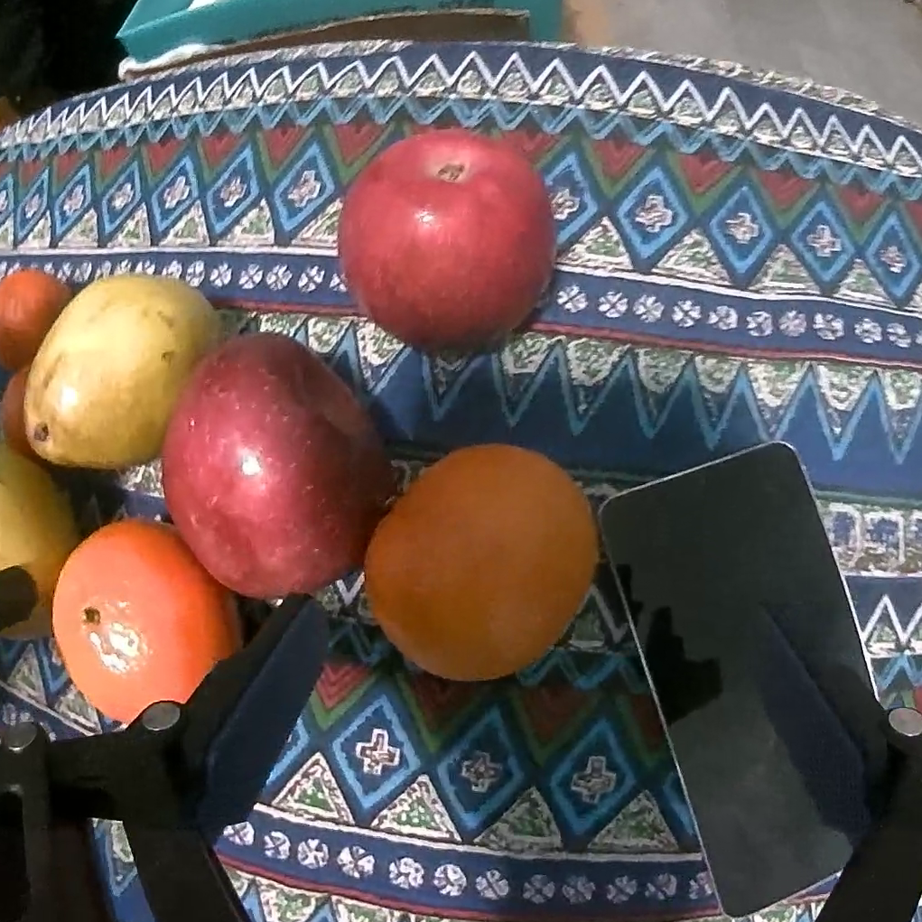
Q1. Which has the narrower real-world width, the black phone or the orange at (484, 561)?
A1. the orange

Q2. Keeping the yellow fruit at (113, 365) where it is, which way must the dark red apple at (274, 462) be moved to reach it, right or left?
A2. left

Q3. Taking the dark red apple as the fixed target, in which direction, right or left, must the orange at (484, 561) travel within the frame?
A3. left

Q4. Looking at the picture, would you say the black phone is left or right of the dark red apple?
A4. right

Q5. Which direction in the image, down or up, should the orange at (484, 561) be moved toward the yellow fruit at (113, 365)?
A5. up

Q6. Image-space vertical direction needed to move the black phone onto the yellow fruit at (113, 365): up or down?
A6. up

